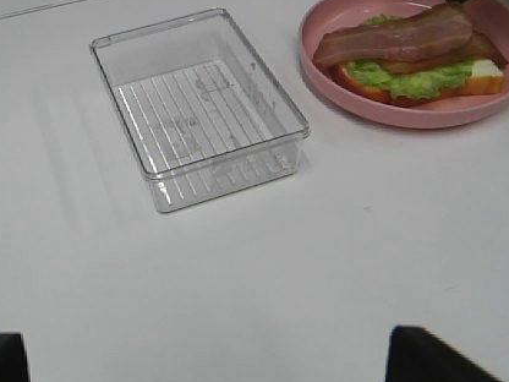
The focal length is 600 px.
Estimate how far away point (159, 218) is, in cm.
47.2
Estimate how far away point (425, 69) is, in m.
0.53
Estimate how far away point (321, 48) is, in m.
0.56
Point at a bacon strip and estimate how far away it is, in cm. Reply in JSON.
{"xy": [442, 28], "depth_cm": 53.3}
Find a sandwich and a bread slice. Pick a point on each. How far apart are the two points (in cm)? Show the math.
Sandwich: pixel (425, 56), depth ≈ 53.2 cm
Bread slice: pixel (485, 81), depth ≈ 52.5 cm
Difference in the image plane ≈ 5.4 cm
Depth difference = 53.2 − 52.5 = 0.7 cm
Straight-line distance = √(difference in the image plane² + depth difference²) = √(5.4² + 0.7²) = 5.4 cm
